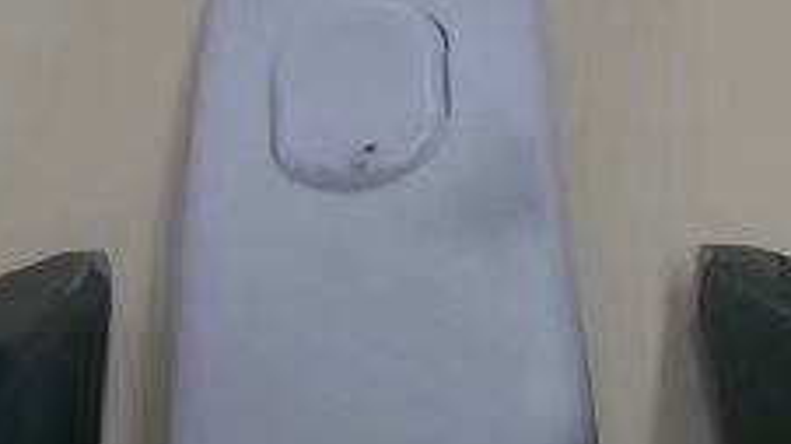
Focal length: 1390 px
To pick up the small white switch located at [358, 78], how wide is it across? -> Approximately 0.012m
Estimate how far from the lens the small white switch located at [358, 78] is. -> Approximately 0.097m
